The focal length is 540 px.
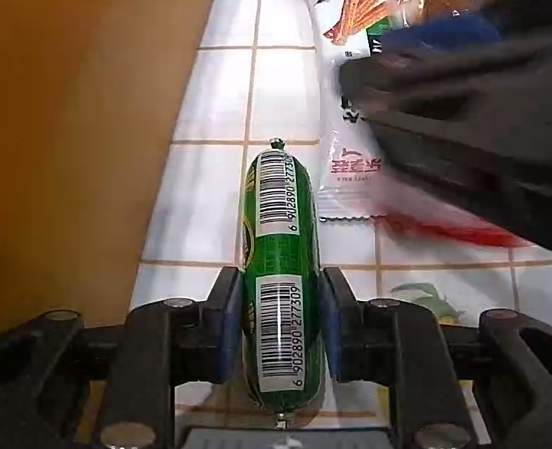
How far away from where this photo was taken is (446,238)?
0.594ft

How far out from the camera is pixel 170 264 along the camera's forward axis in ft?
0.601

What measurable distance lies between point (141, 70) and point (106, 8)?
1.31 inches

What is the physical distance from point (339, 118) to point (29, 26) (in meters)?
0.128

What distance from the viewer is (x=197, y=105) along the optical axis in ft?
0.690

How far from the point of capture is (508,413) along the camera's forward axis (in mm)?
77

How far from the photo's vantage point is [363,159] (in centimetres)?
18.9

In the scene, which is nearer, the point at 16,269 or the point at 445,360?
the point at 445,360

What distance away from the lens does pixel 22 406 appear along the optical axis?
0.066 m

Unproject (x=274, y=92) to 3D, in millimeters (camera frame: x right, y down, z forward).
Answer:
(-1, -53, 211)

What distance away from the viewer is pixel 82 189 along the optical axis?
130mm

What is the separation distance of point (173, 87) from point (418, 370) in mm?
149

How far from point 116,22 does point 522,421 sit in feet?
0.438

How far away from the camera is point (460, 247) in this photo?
180 millimetres

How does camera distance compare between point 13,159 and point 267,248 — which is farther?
point 267,248

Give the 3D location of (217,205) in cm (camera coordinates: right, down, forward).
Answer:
(-2.1, -0.7, 19.2)

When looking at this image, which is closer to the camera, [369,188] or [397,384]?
[397,384]

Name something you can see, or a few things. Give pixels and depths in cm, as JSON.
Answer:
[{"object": "open orange box", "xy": [54, 76], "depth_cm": 10.9}, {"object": "green sausage stick", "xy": [280, 241], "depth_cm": 14.6}, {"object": "tiled tablecloth", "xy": [240, 76], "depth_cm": 21.6}]
